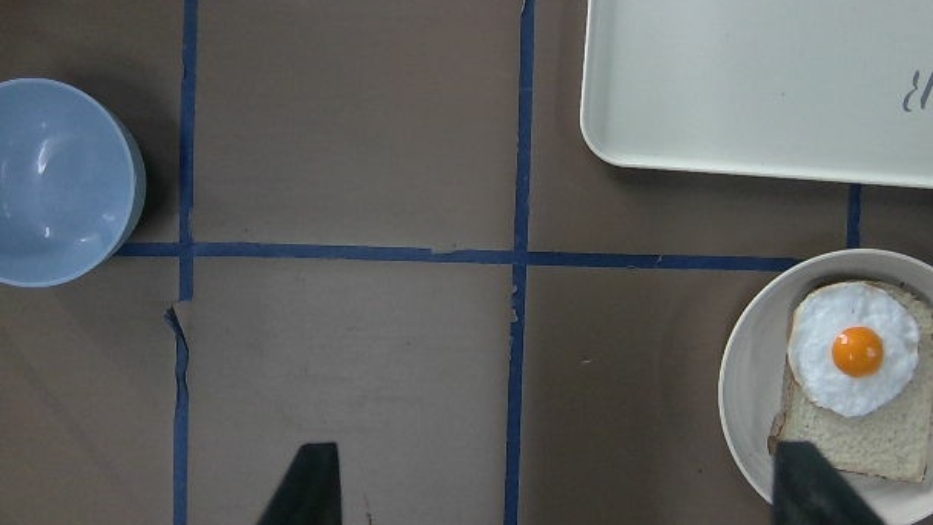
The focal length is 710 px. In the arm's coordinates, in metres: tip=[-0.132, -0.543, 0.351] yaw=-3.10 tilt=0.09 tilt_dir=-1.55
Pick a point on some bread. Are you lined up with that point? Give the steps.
Bread: pixel (884, 441)
Where the gripper would land: (512, 277)
Gap right in the picture ≈ 0.260 m
Gap up in the picture ≈ -0.116 m
Picture right, in the arm's axes = (cos(yaw), sin(yaw)) = (cos(-3.10), sin(-3.10)) = (-0.999, -0.042)
Picture up, in the arm's axes = (-sin(yaw), cos(yaw)) = (0.042, -0.999)
Move = gap right · picture right + gap up · picture up = 0.260 · (-0.999, -0.042) + (-0.116) · (0.042, -0.999) = (-0.265, 0.105) m
Goal = tip + move = (-0.132, -0.543) + (-0.265, 0.105) = (-0.397, -0.438) m
Distance to move = √((-0.265)² + 0.105²) = 0.285 m
Lined up (within 0.02 m)? 0.285 ≥ 0.02, so no
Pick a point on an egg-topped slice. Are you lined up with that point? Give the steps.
Egg-topped slice: pixel (853, 336)
Where the gripper would land: (512, 277)
Gap right in the picture ≈ 0.232 m
Gap up in the picture ≈ -0.040 m
Picture right, in the arm's axes = (cos(yaw), sin(yaw)) = (cos(-3.10), sin(-3.10)) = (-0.999, -0.042)
Picture up, in the arm's axes = (-sin(yaw), cos(yaw)) = (0.042, -0.999)
Move = gap right · picture right + gap up · picture up = 0.232 · (-0.999, -0.042) + (-0.040) · (0.042, -0.999) = (-0.233, 0.030) m
Goal = tip + move = (-0.132, -0.543) + (-0.233, 0.030) = (-0.365, -0.513) m
Distance to move = √((-0.233)² + 0.030²) = 0.235 m
Lined up (within 0.02 m)? 0.235 ≥ 0.02, so no
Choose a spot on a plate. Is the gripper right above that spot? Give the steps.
Plate: pixel (752, 367)
Where the gripper would land: (512, 277)
Gap right in the picture ≈ 0.170 m
Gap up in the picture ≈ -0.066 m
Picture right, in the arm's axes = (cos(yaw), sin(yaw)) = (cos(-3.10), sin(-3.10)) = (-0.999, -0.042)
Picture up, in the arm's axes = (-sin(yaw), cos(yaw)) = (0.042, -0.999)
Move = gap right · picture right + gap up · picture up = 0.170 · (-0.999, -0.042) + (-0.066) · (0.042, -0.999) = (-0.173, 0.059) m
Goal = tip + move = (-0.132, -0.543) + (-0.173, 0.059) = (-0.305, -0.484) m
Distance to move = √((-0.173)² + 0.059²) = 0.183 m
Lined up (within 0.02 m)? 0.183 ≥ 0.02, so no
